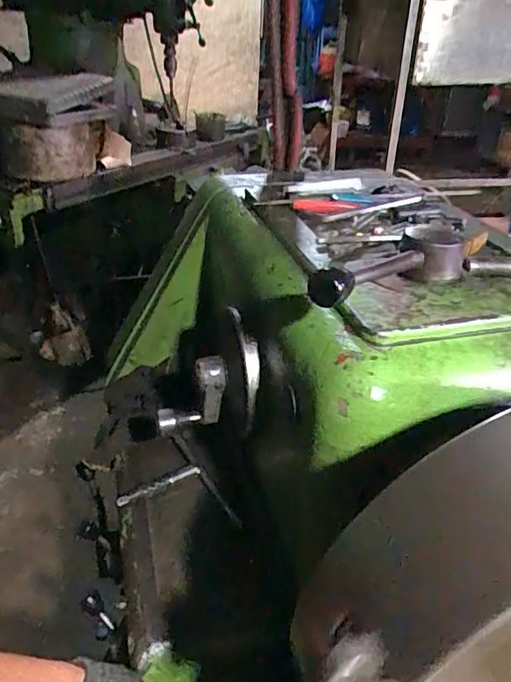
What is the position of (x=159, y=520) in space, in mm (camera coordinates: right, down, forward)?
(-139, 260, 764)

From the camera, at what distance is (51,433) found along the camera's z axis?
1.949 meters

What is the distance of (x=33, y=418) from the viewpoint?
2.004 meters

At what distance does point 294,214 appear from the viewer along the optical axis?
699mm

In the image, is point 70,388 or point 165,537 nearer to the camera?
point 165,537

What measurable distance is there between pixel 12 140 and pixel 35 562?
126.5cm

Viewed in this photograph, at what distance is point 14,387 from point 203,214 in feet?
5.098

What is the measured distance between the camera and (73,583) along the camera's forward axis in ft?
4.960

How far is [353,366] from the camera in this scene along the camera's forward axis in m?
0.445

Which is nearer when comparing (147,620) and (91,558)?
(147,620)

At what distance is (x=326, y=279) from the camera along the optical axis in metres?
0.432

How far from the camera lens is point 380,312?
48.1 cm

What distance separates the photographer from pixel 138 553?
0.706 meters

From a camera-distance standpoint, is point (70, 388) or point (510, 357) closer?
point (510, 357)

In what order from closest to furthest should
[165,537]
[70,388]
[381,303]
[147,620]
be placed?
1. [381,303]
2. [147,620]
3. [165,537]
4. [70,388]

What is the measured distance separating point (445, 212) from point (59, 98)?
4.170 feet

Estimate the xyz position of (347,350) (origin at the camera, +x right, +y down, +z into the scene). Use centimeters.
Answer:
(8.1, 0.8, 46.1)

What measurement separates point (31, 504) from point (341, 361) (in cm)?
157.4

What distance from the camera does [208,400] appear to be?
67.6cm

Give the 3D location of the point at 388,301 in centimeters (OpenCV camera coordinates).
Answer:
(12.5, -3.7, 49.7)

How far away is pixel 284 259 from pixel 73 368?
5.916 feet

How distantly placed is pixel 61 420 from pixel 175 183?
1.016 meters

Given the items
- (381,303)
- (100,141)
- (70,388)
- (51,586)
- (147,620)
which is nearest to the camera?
(381,303)
